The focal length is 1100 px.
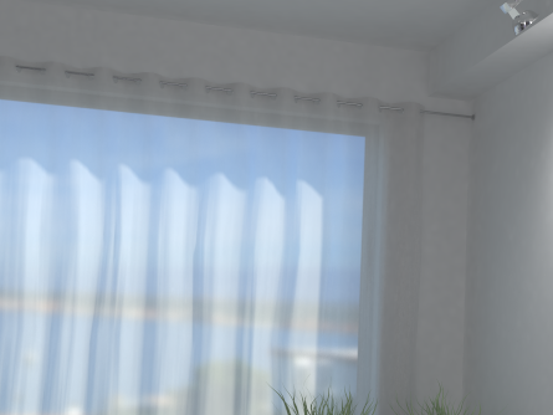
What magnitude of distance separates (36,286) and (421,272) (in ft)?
8.02

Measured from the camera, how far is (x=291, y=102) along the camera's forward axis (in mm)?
7012

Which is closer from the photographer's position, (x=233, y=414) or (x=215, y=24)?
(x=233, y=414)

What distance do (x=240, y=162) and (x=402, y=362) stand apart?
1623mm

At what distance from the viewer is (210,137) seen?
22.7 feet

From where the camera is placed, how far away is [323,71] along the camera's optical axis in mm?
7207

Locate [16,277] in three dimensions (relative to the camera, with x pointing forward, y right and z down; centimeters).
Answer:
(651, -152, 41)

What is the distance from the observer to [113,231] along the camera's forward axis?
667cm

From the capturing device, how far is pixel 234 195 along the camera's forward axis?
22.5 ft

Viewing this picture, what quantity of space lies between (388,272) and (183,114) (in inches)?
64.3

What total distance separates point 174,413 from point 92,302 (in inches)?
32.3

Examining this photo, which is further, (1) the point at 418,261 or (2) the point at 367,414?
(1) the point at 418,261

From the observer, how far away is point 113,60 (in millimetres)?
6899

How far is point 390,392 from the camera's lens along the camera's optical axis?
272 inches

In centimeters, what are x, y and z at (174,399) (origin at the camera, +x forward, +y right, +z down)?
(658, -61, 115)

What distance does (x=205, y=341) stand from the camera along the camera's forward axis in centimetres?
671

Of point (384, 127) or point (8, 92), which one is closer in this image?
point (8, 92)

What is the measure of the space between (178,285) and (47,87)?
1.40 m

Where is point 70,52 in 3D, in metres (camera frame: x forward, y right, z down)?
(6.84, -1.25, -0.93)

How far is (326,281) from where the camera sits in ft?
22.6

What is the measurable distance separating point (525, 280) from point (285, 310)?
1.49 m
